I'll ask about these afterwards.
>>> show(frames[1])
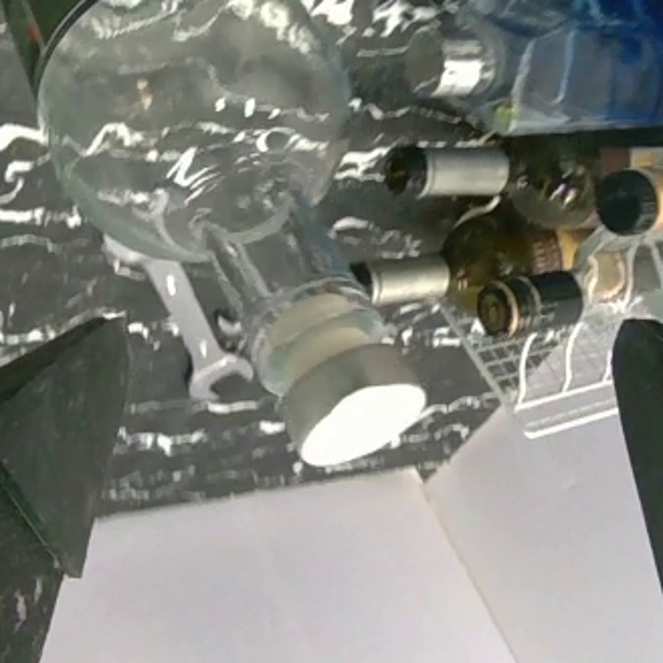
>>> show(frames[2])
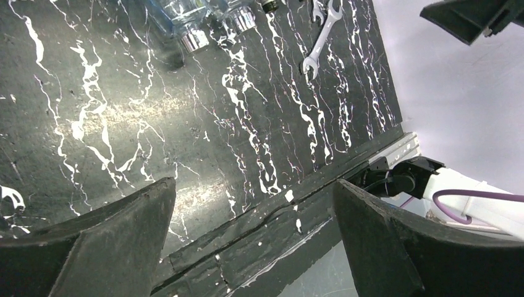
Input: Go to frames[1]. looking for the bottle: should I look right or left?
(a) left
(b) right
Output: a
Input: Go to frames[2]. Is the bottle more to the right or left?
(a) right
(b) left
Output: b
